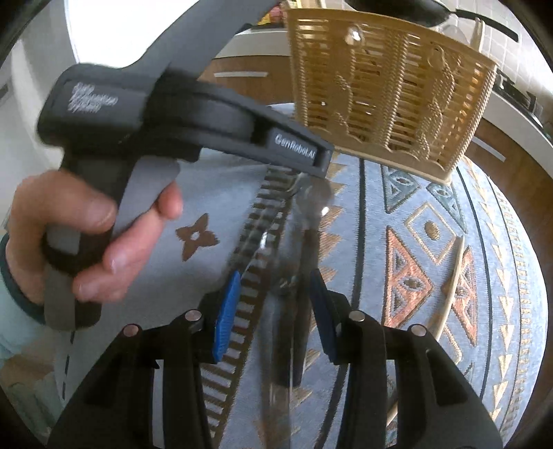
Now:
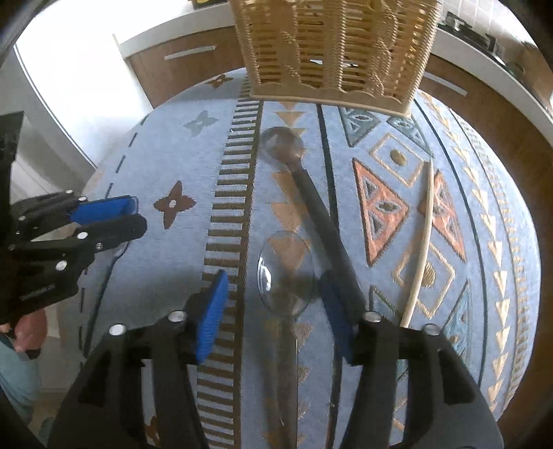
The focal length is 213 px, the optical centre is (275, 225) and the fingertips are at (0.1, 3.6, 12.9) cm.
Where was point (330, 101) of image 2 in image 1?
[374, 157]
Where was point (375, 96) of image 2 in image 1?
[420, 159]
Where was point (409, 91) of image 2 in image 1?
[454, 158]
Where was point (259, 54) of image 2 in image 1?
[310, 95]
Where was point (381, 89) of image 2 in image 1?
[426, 153]
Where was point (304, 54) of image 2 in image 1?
[356, 103]
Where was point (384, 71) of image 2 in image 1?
[433, 134]
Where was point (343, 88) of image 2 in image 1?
[389, 147]
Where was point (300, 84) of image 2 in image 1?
[346, 135]
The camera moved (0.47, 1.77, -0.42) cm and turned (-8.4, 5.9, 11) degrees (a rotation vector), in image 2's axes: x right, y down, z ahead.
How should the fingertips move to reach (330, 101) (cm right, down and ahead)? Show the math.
Match in image 1: (374, 157)
Lens distortion: too large to triangulate
Depth by eye ≈ 18.2 cm
Right of the camera ≈ 5.4 cm
Down from the camera ≈ -12.5 cm
From the fingertips = (right, down, depth) - fingertips = (5.4, -12.5, 18.2) - (0.1, 3.6, 12.9) = (5.3, -16.1, 5.3) cm
Between the fingers? no
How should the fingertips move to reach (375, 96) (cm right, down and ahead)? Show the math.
Match in image 1: (420, 159)
Lens distortion: too large to triangulate
Depth by eye ≈ 16.0 cm
Right of the camera ≈ 9.6 cm
Down from the camera ≈ -12.4 cm
From the fingertips = (right, down, depth) - fingertips = (9.6, -12.4, 16.0) - (0.1, 3.6, 12.9) = (9.5, -16.0, 3.1) cm
Between the fingers? no
